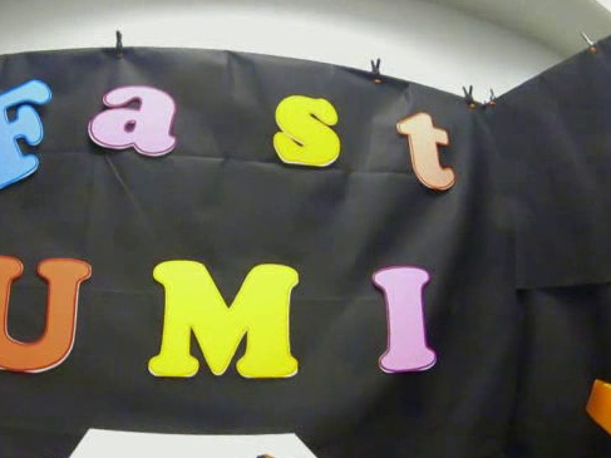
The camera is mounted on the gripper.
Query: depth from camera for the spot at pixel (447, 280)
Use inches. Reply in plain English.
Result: I'd say 44.7 inches.
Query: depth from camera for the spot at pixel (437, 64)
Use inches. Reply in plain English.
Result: I'd say 59.0 inches.
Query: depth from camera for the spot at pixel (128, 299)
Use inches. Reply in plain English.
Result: I'd say 31.8 inches.
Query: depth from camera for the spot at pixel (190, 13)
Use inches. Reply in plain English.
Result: I'd say 55.5 inches.
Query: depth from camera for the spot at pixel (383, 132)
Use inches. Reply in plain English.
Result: I'd say 48.5 inches.
